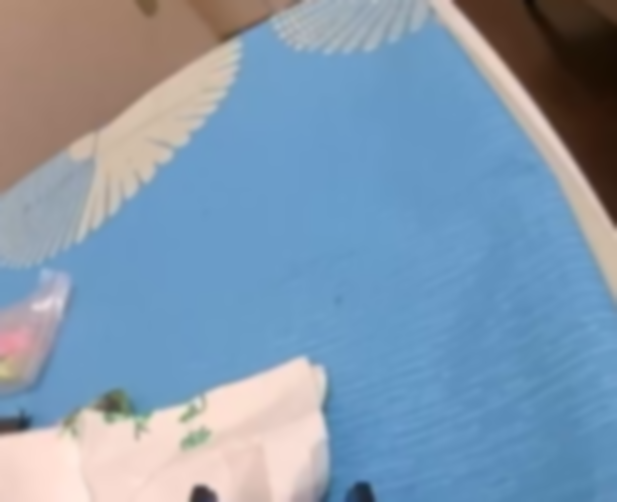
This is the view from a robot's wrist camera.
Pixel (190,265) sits 0.22 metres from the camera.
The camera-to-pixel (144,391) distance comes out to 0.18 metres.
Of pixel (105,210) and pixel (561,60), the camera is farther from pixel (561,60).
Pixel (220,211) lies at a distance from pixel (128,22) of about 0.89 metres.
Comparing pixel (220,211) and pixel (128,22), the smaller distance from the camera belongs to pixel (220,211).
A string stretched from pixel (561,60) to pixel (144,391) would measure 0.86 metres.
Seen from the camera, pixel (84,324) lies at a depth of 0.23 metres.
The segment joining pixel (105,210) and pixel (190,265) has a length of 0.12 metres.
